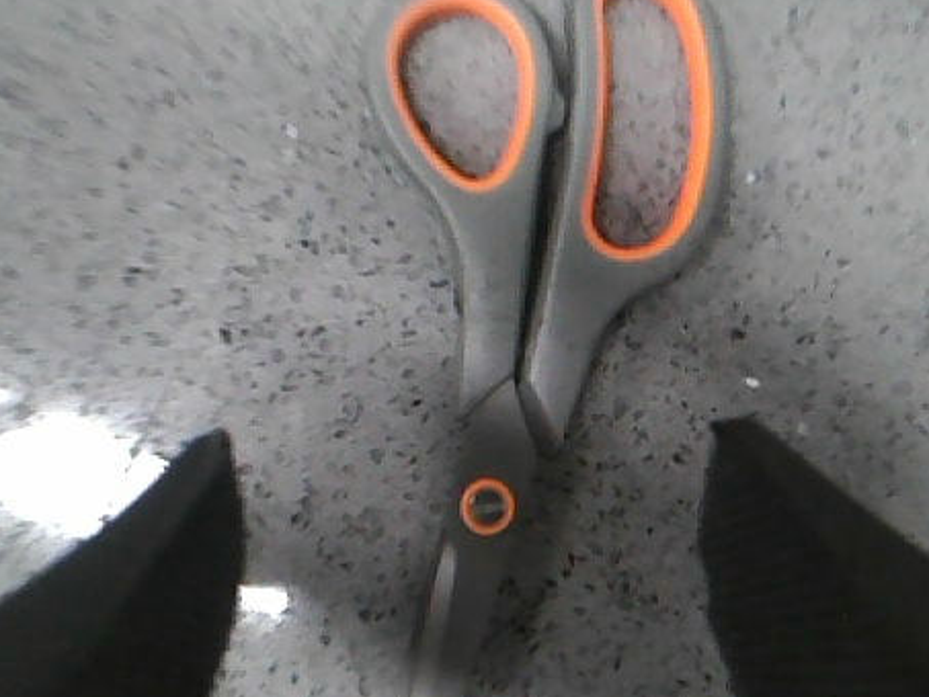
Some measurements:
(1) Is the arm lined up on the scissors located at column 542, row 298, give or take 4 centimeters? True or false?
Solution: true
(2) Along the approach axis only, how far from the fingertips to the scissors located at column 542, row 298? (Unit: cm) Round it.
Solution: 9 centimeters
